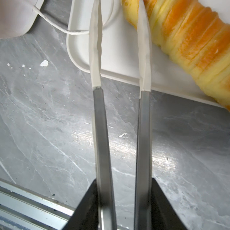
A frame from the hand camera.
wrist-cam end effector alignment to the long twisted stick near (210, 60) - right: 9 cm, up: 7 cm
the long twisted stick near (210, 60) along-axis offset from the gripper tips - 7 cm
